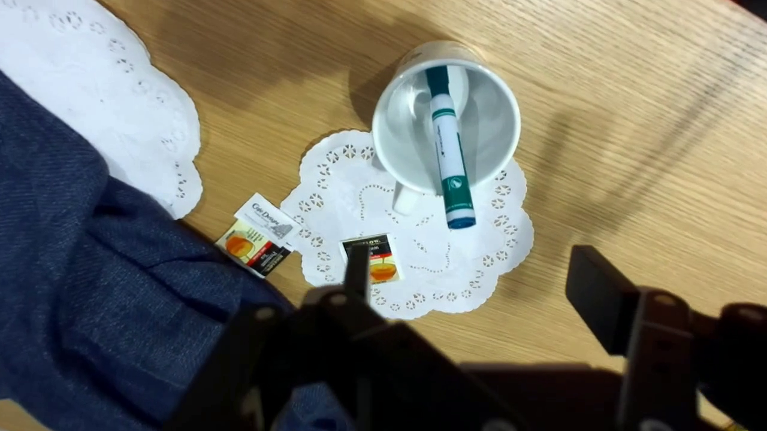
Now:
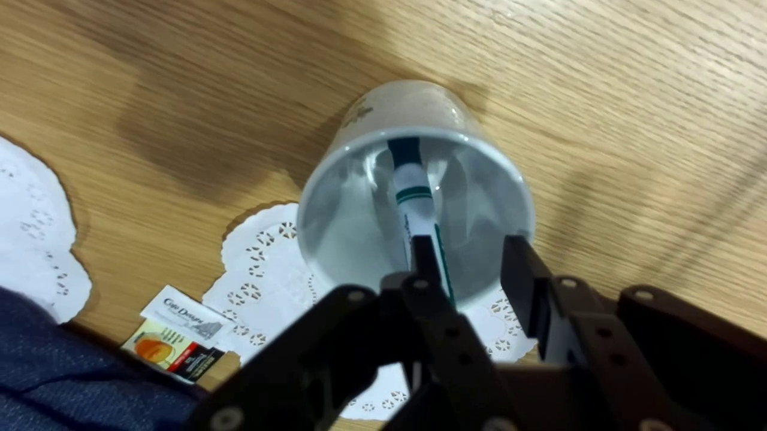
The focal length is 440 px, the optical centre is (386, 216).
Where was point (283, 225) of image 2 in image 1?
[346, 147]
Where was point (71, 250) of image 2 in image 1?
[193, 161]
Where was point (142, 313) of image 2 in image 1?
[235, 215]
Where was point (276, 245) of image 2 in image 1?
[339, 163]
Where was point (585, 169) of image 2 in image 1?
[565, 112]
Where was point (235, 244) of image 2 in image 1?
[310, 161]
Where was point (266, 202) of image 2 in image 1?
[335, 129]
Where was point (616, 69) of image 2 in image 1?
[585, 37]
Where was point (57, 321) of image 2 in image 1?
[174, 217]
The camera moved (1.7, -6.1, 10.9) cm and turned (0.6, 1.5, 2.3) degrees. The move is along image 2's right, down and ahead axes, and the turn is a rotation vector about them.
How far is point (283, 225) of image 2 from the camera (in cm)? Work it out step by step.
In image 1: (346, 147)
Lens distortion: small
Corrected for the turn = (346, 147) rotated by (-0.6, -1.5, -2.3) degrees = (332, 153)
Parallax in y = 153 - 225 = -72 px
Pixels from centre = 153 - 216 = -63 px
Depth = (focal length * move down - pixels from centre * move ahead) / parallax = (440 * (-6.1) - (-63) * 10.9) / (-72) = (-2684 - (-686.7)) / (-72) = -1997.3 / (-72) = 27.7 cm
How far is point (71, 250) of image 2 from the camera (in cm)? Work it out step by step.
In image 1: (193, 161)
Lens distortion: small
Corrected for the turn = (193, 161) rotated by (-0.6, -1.5, -2.3) degrees = (177, 173)
Parallax in x = 177 - 71 = 106 px
Pixels from centre = 177 - 386 = -209 px
Depth = (focal length * move right - pixels from centre * move ahead) / parallax = (440 * 1.7 - (-209) * 10.9) / 106 = (748 - (-2278.1)) / 106 = 3026.1 / 106 = 28.5 cm
